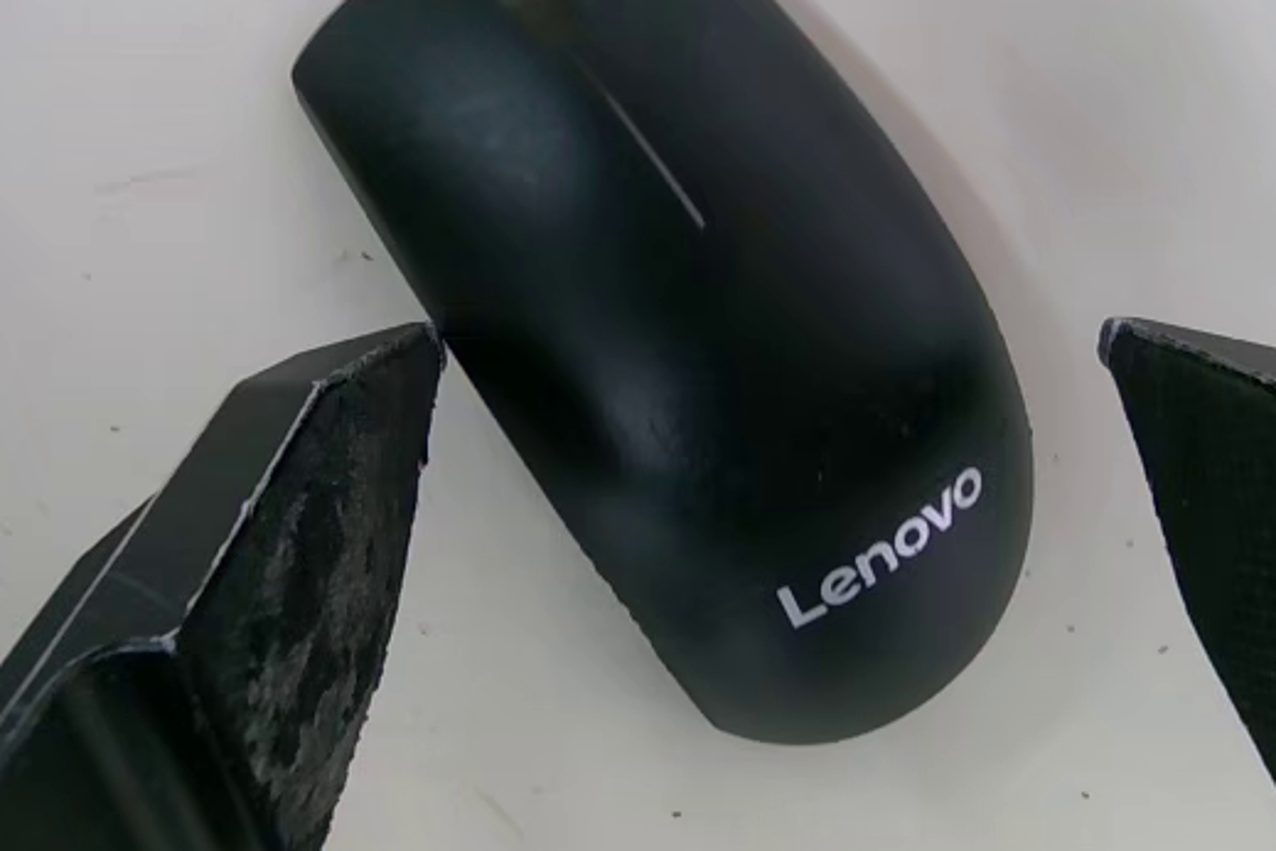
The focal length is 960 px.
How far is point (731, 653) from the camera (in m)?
0.098
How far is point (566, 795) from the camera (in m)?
0.103
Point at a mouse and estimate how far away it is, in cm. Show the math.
Position in the image: (699, 288)
Edges: (506, 432), (905, 166)
Apparent size = √((905 - 506)² + (432 - 166)²) = 480 px
True size ≈ 5.4 cm
Depth = focal length · true size / apparent size = 960 · 5.4 / 480 = 10.8 cm
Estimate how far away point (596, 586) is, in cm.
10.9
